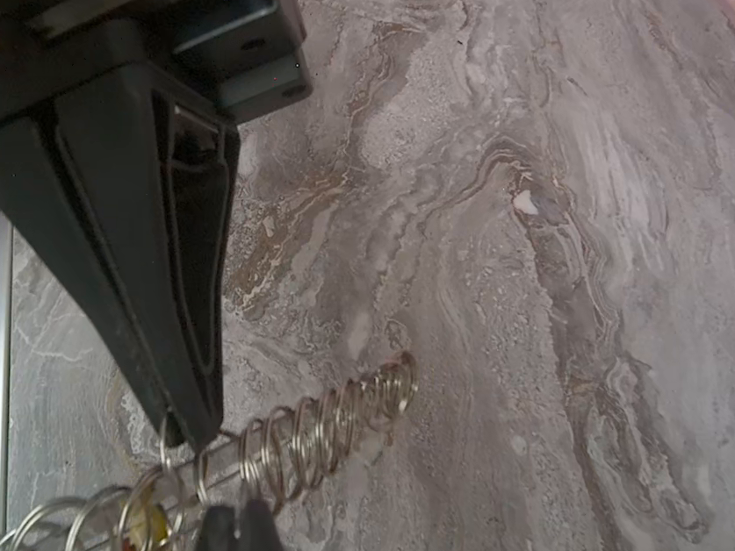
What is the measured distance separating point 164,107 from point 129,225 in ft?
0.083

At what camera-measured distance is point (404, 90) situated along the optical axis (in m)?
0.522

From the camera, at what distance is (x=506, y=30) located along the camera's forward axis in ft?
1.935

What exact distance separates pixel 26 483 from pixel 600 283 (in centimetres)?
40.9

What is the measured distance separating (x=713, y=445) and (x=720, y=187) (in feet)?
0.703

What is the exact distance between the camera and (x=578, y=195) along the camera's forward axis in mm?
520

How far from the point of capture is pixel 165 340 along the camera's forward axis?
0.129 m

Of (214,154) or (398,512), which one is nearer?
(214,154)

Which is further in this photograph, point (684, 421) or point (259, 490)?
point (684, 421)

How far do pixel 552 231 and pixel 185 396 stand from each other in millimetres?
408

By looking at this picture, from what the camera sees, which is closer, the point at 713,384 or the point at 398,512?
the point at 398,512

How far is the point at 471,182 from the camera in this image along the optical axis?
497 mm

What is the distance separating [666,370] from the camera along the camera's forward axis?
0.469m

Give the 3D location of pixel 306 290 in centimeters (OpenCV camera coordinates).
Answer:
(-4.6, 0.8, 41.7)

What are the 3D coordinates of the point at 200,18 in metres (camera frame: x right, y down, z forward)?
(-0.039, -0.056, 0.128)

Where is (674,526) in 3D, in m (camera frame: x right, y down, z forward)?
(0.172, 0.135, 0.423)

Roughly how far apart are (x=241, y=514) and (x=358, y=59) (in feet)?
1.591

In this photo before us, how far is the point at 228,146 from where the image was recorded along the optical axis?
161 millimetres

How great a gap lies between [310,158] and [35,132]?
358 mm

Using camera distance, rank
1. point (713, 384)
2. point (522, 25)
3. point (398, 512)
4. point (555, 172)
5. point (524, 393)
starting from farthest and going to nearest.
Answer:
1. point (522, 25)
2. point (555, 172)
3. point (713, 384)
4. point (524, 393)
5. point (398, 512)

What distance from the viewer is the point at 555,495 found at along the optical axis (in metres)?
0.409

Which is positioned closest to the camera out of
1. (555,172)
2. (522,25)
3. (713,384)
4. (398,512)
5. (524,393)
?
(398,512)

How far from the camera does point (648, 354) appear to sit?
47.1cm
